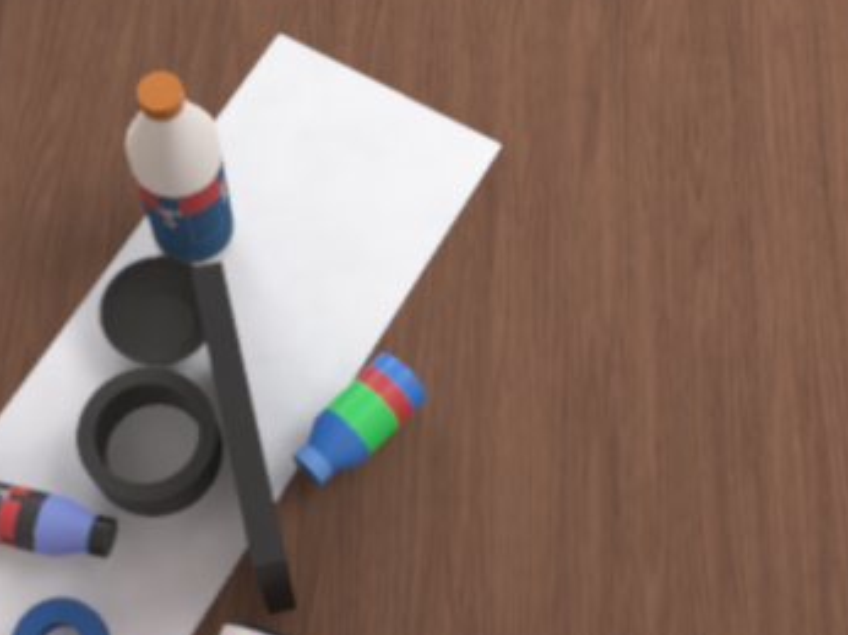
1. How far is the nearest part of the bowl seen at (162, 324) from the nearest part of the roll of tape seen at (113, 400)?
8 mm.
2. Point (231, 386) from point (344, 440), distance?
147 mm.
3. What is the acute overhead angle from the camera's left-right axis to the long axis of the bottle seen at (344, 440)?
47 deg.
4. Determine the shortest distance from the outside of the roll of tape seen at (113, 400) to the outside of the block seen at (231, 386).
8 mm.
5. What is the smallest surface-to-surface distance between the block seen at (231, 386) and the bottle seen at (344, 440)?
20 mm.
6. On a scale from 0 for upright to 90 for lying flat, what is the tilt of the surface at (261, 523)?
90 deg.
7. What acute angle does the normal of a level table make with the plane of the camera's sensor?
66 deg.
